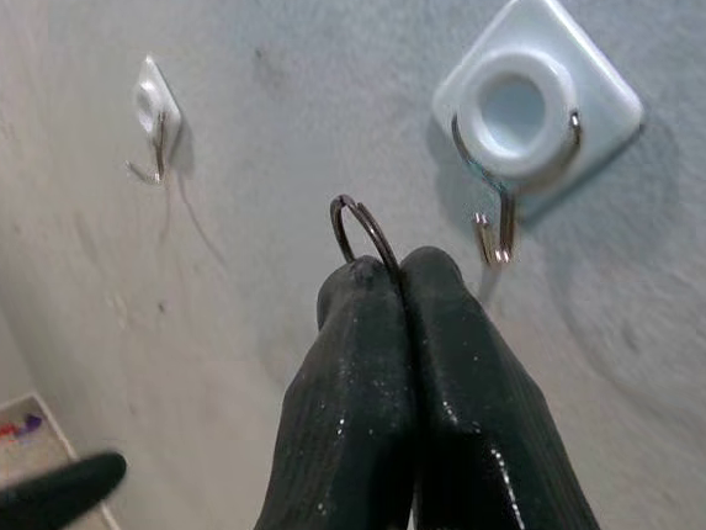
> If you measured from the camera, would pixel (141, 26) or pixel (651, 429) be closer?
pixel (651, 429)
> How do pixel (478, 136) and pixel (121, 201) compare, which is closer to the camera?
pixel (478, 136)
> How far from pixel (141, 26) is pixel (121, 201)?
6.0 in
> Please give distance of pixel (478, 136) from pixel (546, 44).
1.0 in
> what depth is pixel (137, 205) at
13.9 in
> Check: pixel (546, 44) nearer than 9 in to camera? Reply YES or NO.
YES
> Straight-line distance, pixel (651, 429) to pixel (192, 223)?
9.8 in
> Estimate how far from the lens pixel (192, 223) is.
11.6 in
